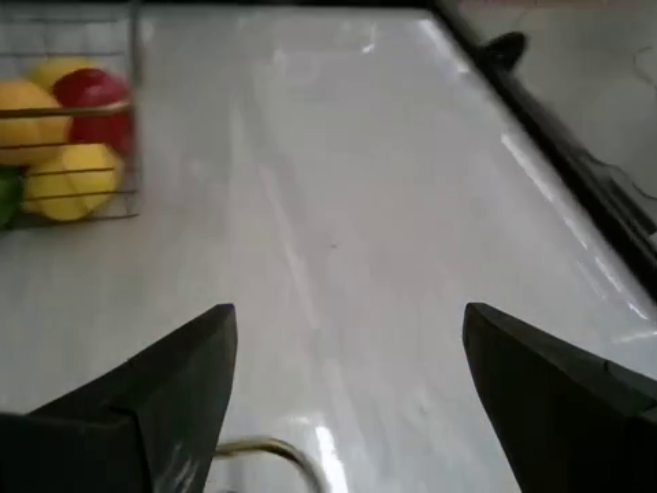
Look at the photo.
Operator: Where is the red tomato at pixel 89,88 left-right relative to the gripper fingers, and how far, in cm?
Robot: left 18.7 centimeters
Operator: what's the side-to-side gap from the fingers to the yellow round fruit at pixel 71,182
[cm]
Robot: left 18.5 centimeters
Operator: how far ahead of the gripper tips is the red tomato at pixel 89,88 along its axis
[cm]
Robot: 27.7 centimeters
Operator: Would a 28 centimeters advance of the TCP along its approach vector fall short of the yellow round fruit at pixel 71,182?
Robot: no
